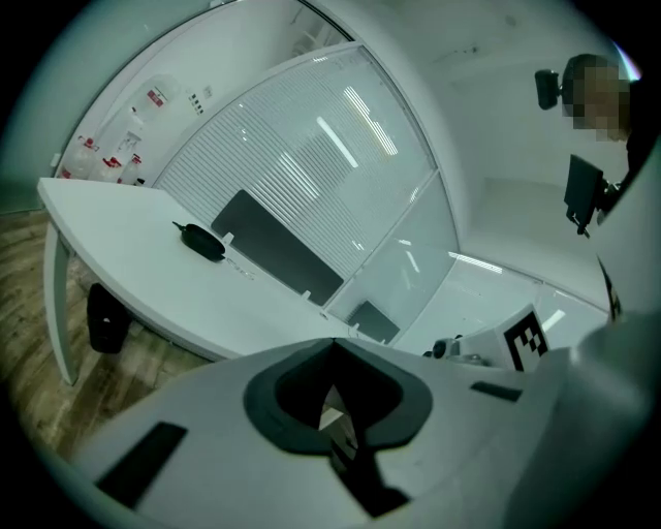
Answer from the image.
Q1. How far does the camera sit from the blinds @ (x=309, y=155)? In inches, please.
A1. 27.8 in.

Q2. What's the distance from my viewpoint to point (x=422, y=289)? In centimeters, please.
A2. 160.1 cm.

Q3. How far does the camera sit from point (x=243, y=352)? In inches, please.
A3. 9.7 in.

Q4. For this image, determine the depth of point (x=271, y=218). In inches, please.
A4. 27.1 in.

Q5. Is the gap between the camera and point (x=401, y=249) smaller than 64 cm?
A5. No.

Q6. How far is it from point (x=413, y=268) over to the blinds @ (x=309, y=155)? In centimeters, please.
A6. 127.5 cm.

